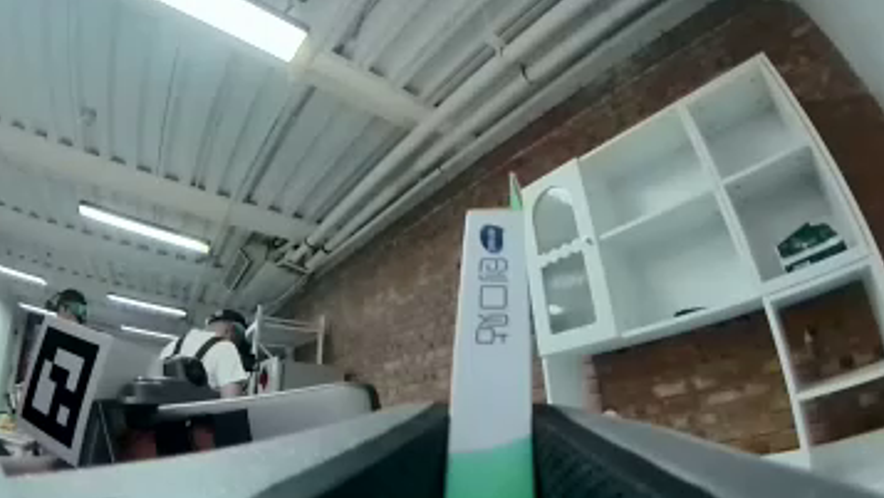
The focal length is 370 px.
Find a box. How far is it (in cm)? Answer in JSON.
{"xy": [489, 377], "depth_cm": 10.7}
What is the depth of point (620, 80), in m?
1.76
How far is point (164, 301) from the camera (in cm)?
466.6
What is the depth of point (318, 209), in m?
3.33
